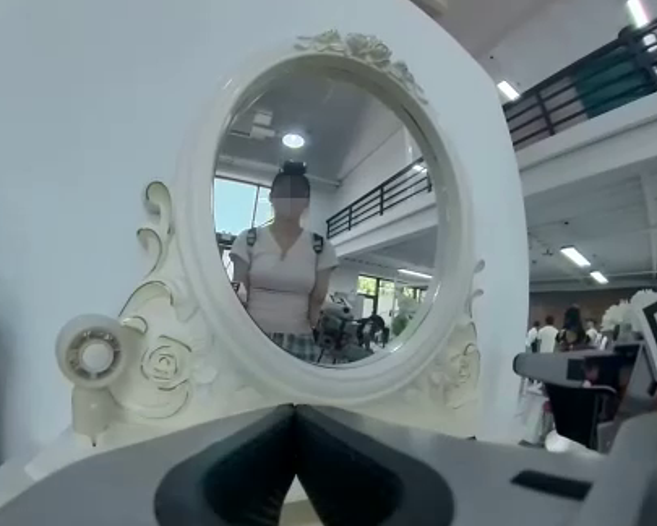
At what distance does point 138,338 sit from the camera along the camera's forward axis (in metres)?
0.236

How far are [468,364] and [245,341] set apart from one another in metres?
0.441

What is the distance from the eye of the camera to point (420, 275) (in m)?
0.469

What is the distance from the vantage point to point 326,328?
37.5 cm

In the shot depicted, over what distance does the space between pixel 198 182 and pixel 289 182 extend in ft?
0.477

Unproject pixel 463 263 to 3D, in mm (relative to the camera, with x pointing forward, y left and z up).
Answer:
(473, -271, 1)

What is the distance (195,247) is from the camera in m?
0.275

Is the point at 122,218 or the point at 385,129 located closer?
the point at 122,218

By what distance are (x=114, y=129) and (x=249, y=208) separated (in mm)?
255

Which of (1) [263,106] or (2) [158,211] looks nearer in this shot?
(2) [158,211]

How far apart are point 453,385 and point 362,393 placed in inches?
8.57

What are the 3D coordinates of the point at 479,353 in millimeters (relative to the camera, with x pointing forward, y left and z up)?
(476, -329, -186)

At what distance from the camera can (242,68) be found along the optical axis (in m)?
0.331

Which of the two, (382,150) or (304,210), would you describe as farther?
(382,150)

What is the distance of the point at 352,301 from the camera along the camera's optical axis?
0.404 m

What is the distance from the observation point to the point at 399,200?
1.584 ft

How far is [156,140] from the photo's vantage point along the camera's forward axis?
0.293 m
